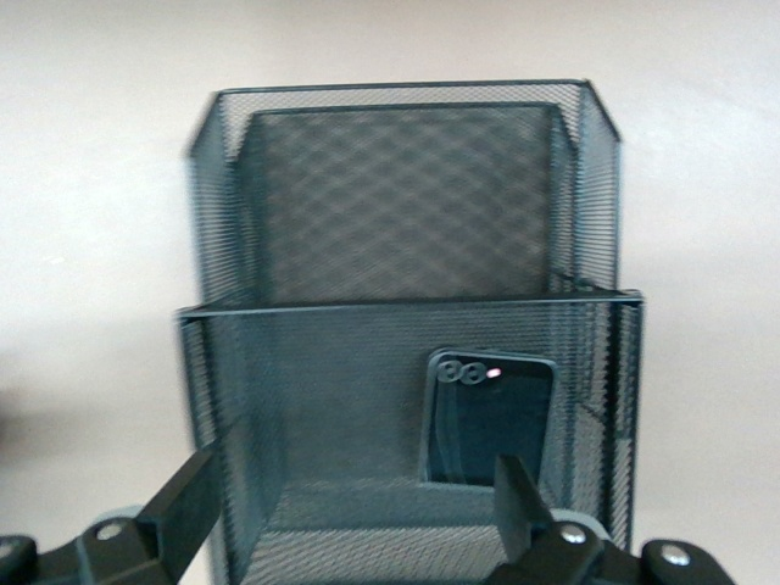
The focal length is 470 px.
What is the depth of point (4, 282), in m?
0.399
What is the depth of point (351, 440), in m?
0.403
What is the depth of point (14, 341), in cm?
40.7
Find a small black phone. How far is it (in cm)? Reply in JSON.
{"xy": [489, 399], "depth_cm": 26.9}
